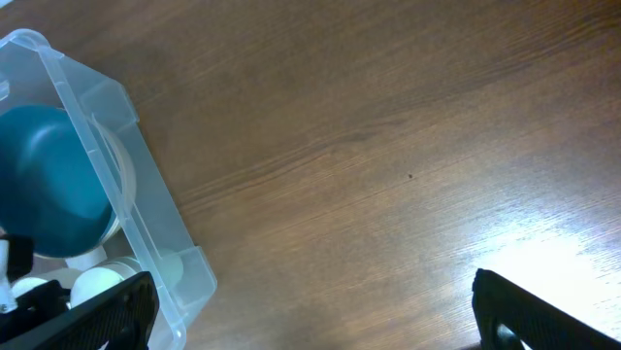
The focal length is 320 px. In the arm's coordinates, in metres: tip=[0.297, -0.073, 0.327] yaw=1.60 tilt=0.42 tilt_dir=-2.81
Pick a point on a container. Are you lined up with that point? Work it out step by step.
Container: at (100, 121)
Spot straight below the gripper: (342, 193)
Error right in the picture ≈ -0.293 m
Error up in the picture ≈ 0.091 m
Picture right, in the arm's axes = (cos(yaw), sin(yaw)) = (cos(1.60), sin(1.60)) = (-0.029, 1.000)
Picture up, in the arm's axes = (-sin(yaw), cos(yaw)) = (-1.000, -0.029)
Move = error right · picture right + error up · picture up = -0.293 · (-0.029, 1.000) + 0.091 · (-1.000, -0.029) = (-0.083, -0.296) m
New position = tip + move = (0.297, -0.073) + (-0.083, -0.296) = (0.214, -0.369) m
Length of the move = √((-0.083)² + (-0.296)²) = 0.307 m
Lined up (within 0.02 m)? 0.307 ≥ 0.02, so no
